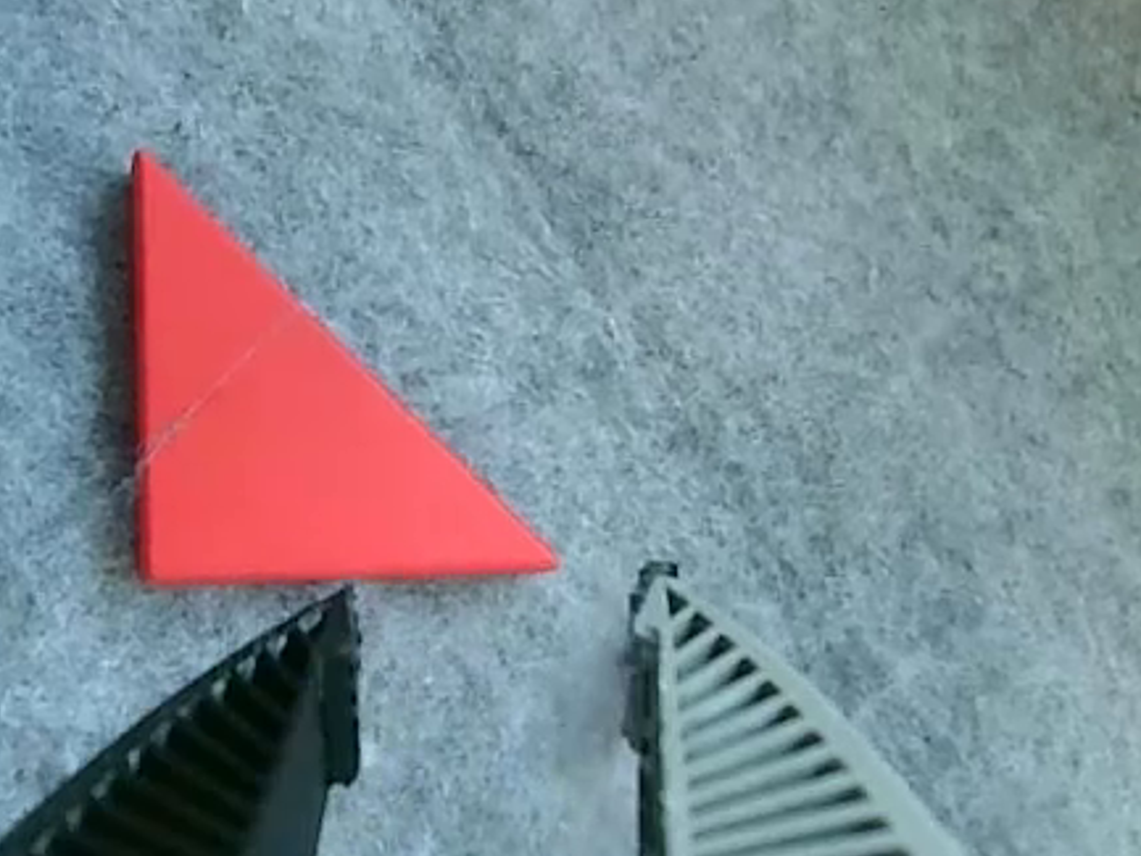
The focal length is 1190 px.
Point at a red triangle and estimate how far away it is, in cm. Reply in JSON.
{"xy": [280, 414], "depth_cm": 18.9}
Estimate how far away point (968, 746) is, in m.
0.23
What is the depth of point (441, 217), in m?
0.22
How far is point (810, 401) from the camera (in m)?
0.24
